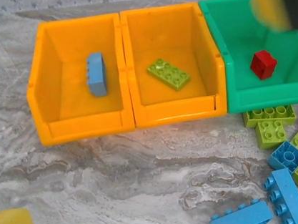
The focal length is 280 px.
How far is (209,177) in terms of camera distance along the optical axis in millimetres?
343

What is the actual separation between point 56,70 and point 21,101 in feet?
0.240

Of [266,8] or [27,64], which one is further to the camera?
[27,64]

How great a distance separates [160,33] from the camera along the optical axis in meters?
0.454

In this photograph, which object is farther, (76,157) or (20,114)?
(20,114)

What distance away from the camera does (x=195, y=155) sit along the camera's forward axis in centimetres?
36.2

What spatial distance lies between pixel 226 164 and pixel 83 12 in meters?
0.409

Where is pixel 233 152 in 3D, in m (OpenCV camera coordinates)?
(0.110, 0.053, 0.360)

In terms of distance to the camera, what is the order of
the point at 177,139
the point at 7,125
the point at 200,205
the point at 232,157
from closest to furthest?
the point at 200,205, the point at 232,157, the point at 177,139, the point at 7,125

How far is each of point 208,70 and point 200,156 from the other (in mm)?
119

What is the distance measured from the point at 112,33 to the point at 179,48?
0.114m

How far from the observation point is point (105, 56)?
1.549 ft

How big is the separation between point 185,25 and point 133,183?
25.7 cm

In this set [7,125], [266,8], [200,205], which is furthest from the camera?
[7,125]

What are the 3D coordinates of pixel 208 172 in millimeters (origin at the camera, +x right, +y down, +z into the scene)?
(75, 76, 347)

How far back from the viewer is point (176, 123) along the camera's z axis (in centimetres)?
39.4

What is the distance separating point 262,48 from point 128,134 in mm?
266

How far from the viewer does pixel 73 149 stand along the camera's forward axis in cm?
38.4

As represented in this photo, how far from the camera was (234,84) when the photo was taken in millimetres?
351

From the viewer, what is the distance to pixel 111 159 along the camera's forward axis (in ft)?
1.216

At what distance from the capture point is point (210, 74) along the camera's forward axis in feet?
1.250

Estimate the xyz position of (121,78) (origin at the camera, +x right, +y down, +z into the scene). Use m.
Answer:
(-0.033, -0.041, 0.346)

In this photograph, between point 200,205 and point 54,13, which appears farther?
point 54,13
